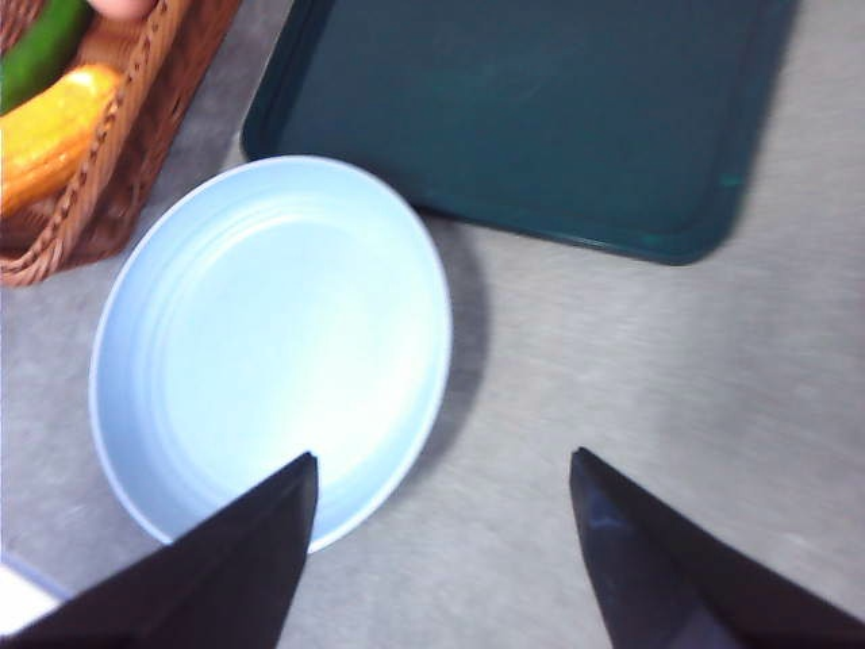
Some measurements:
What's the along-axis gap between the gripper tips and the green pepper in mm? 301 millimetres
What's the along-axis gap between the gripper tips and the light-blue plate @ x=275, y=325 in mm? 200 millimetres
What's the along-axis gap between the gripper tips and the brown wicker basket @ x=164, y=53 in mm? 238 millimetres
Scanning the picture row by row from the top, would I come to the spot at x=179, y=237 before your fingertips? Yes
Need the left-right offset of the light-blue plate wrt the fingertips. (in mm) Left: 91 millimetres
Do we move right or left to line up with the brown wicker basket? Left
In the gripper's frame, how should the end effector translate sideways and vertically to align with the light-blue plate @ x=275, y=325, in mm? Left: 91 millimetres / down: 47 millimetres
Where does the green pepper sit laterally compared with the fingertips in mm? Left: 252 millimetres
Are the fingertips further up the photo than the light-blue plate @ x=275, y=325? No
